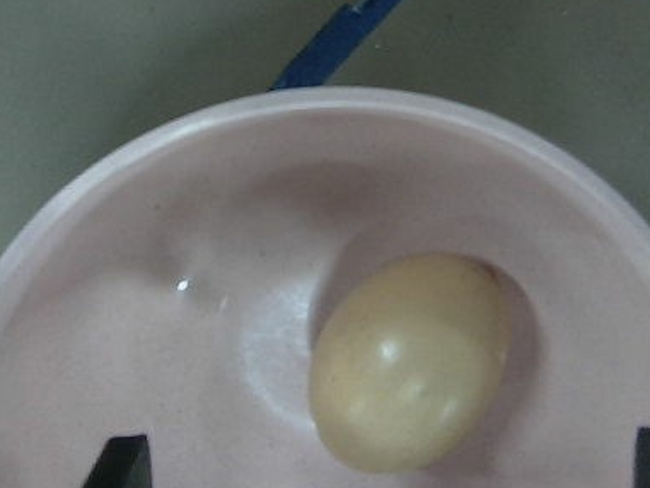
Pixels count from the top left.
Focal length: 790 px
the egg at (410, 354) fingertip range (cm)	3
